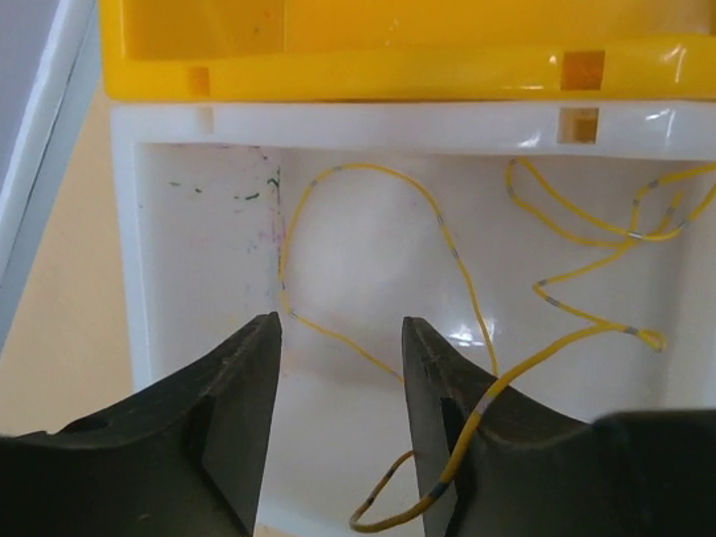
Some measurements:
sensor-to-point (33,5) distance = 24 cm
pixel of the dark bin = dark bin not found
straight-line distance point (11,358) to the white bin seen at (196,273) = 24 cm
